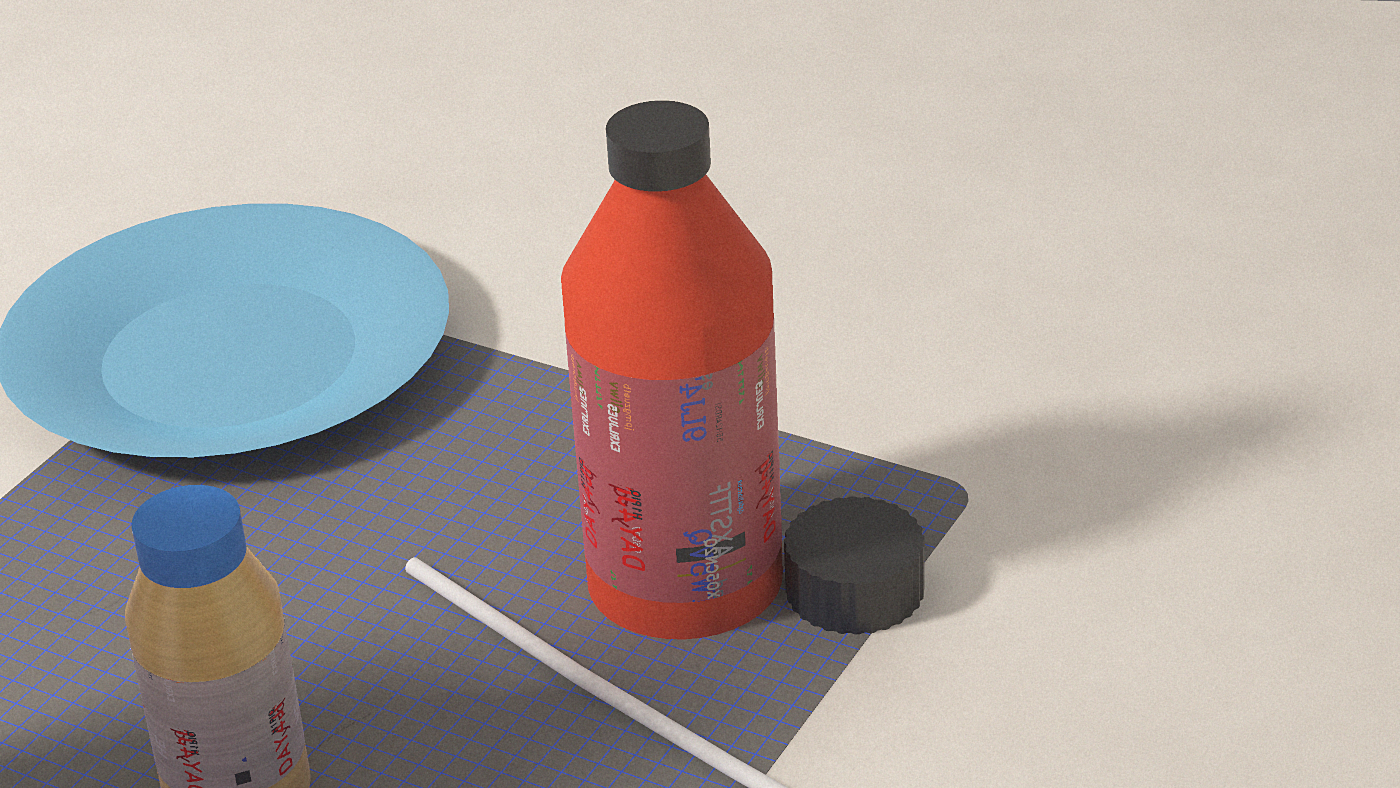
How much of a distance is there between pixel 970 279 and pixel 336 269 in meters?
0.237

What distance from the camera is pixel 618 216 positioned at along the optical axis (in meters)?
0.818

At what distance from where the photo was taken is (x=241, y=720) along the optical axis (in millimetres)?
796

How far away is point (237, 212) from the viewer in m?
1.074

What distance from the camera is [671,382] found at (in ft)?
2.710

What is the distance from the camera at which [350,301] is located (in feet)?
3.409

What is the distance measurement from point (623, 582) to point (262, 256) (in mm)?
257

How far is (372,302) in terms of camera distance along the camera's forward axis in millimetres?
1033

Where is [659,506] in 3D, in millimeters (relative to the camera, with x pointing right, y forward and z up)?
(-12, 853, -34)

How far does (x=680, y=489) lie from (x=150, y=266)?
298mm

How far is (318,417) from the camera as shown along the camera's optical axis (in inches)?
38.02

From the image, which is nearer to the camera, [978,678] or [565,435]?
[978,678]

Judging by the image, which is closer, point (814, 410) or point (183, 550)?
point (183, 550)

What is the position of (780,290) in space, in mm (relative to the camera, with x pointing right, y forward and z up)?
(30, 1044, 39)

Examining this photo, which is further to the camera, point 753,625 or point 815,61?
point 815,61

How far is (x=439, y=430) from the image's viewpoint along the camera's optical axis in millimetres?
981

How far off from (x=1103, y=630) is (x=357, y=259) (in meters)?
0.332
